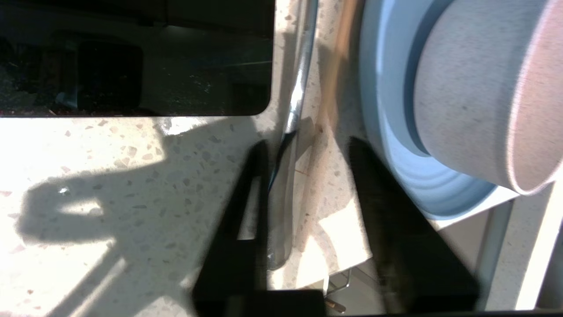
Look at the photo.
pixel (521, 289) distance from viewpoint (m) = 0.451
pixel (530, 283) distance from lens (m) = 0.457
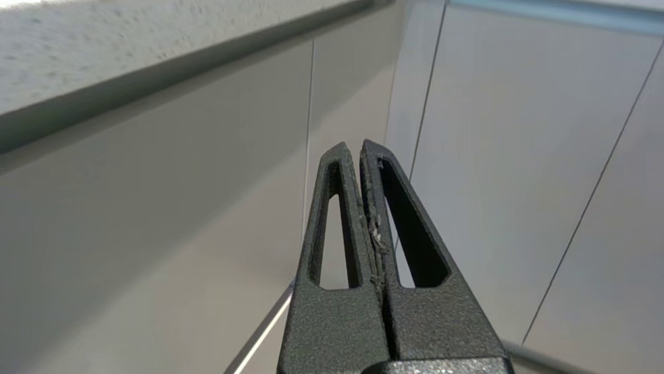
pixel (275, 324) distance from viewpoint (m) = 0.585
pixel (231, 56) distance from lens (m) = 0.373
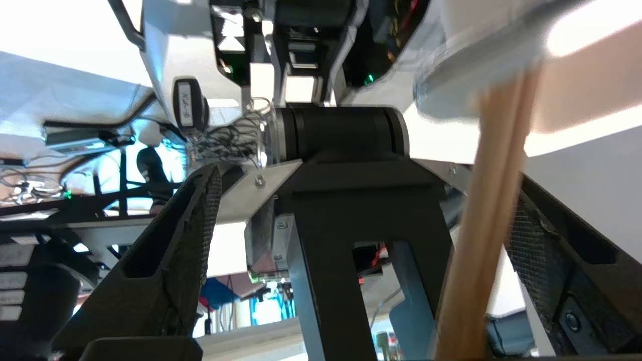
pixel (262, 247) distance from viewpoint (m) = 0.360
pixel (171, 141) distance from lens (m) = 1.330
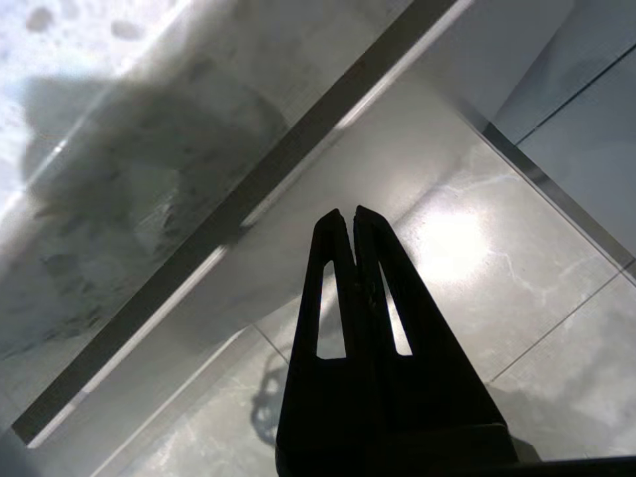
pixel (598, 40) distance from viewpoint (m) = 0.371
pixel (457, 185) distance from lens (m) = 0.843
